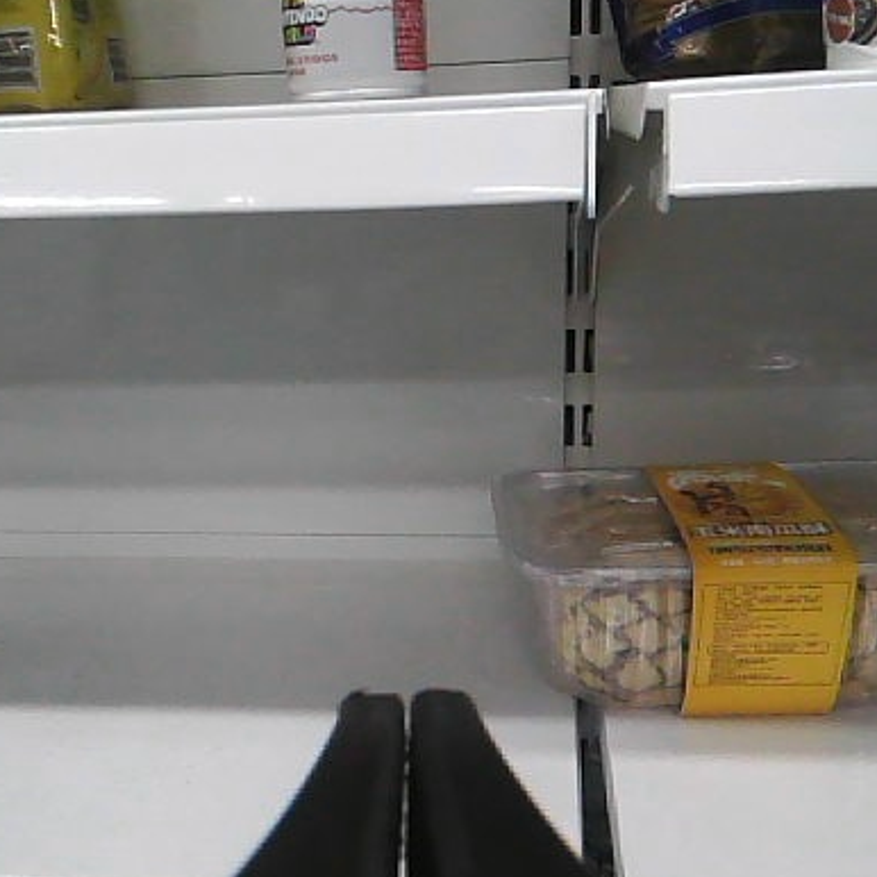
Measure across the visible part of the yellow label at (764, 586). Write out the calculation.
Real span ~ 7.1 cm
Edges: (694, 596), (854, 575)
Span in the image = sqrt((854 - 694)**2 + (596 - 575)**2) = 161 px
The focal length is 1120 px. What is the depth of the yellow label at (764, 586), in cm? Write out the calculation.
Distance from the camera = focal length * real span / span in the image = 1120 * 7.1 / 161 = 49.4 cm
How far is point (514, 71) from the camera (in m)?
0.660
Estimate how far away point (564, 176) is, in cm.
33.4
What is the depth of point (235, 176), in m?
0.347
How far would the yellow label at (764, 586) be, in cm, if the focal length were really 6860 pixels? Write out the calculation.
Distance from the camera = focal length * real span / span in the image = 6860 * 7.1 / 161 = 302.5 cm
